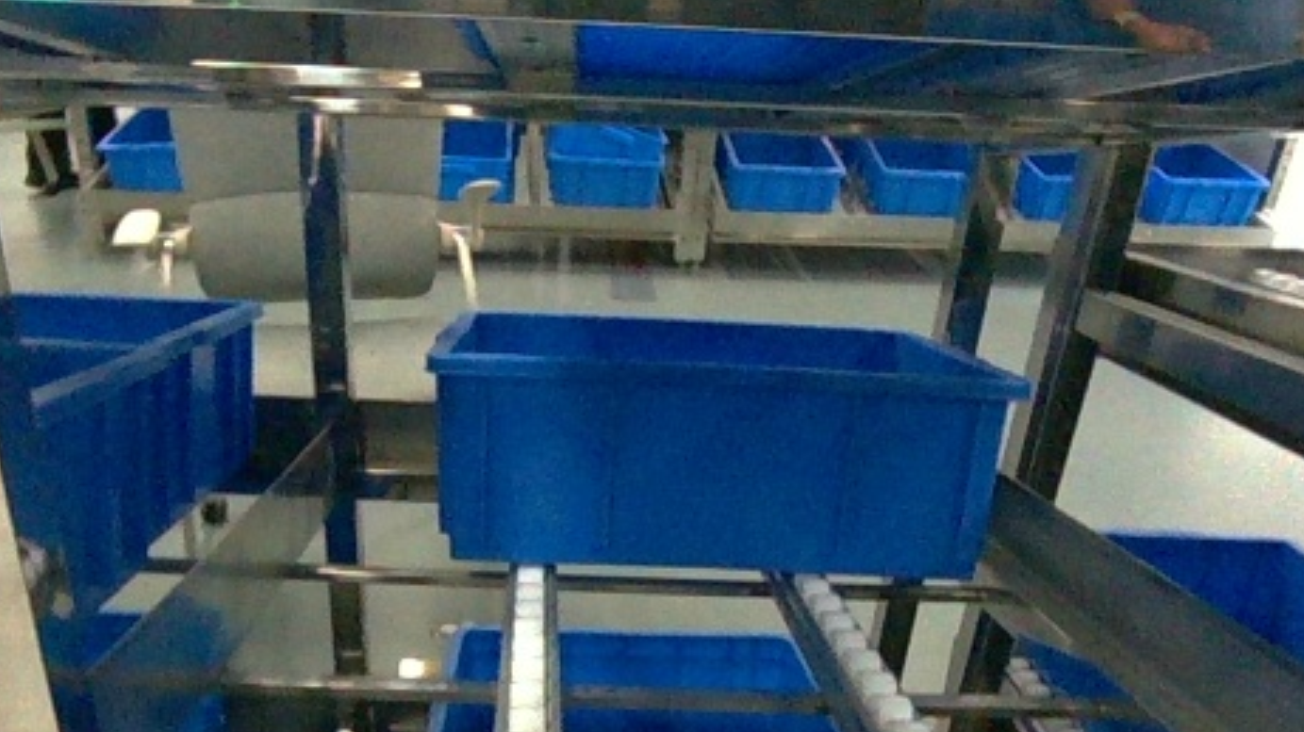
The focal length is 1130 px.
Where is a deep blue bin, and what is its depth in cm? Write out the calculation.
Location: (869, 464)
Opposite edges: (442, 434), (993, 456)
Size in the image = sqrt((993 - 442)**2 + (456 - 434)**2) = 551 px
Physical size ~ 43.5 cm
Depth = focal length * physical size / size in the image = 1130 * 43.5 / 551 = 89.2 cm
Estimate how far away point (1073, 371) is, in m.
1.091
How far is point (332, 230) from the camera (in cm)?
107.9
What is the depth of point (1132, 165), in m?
1.003
